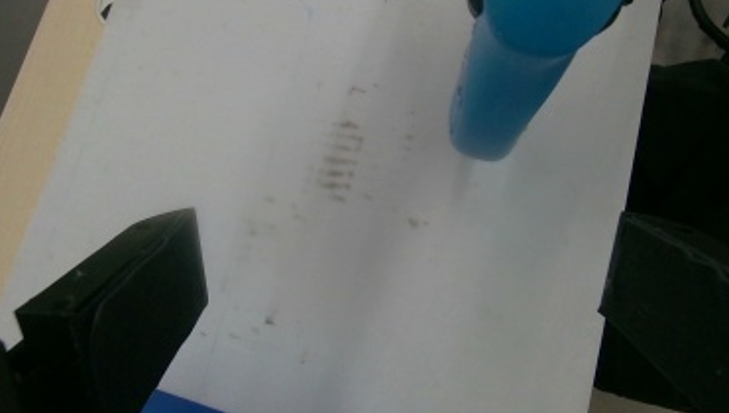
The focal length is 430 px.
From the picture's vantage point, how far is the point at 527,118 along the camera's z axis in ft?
0.736

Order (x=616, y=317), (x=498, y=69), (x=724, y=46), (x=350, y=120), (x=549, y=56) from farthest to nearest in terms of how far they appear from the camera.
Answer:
(x=724, y=46)
(x=350, y=120)
(x=498, y=69)
(x=549, y=56)
(x=616, y=317)

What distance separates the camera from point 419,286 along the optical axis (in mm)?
347

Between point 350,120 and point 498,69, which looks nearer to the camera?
point 498,69

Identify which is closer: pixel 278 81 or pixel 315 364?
pixel 315 364

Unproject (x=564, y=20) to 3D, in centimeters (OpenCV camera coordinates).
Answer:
(6.9, -6.4, 14.7)

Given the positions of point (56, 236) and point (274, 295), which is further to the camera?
point (56, 236)

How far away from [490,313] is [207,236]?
0.246 m

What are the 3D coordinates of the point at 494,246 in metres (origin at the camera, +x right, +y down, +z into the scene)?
(0.106, 0.033, 0.349)

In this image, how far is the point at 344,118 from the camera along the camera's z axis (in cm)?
37.9

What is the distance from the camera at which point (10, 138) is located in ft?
1.387

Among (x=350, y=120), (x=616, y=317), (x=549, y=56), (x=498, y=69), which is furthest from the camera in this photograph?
(x=350, y=120)

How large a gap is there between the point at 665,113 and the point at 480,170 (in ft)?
0.790

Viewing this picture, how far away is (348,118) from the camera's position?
37.9 cm

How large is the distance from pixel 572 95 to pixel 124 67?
413mm

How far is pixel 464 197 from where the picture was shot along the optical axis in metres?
0.358

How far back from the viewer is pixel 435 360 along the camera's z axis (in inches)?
13.22

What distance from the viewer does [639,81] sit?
1.198ft

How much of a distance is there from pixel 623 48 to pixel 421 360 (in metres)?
0.318

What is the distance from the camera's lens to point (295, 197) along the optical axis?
369 millimetres

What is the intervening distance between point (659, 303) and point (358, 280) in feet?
0.934

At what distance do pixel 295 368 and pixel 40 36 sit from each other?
437 millimetres

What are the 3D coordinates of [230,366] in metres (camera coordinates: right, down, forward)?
(-0.110, 0.132, 0.347)
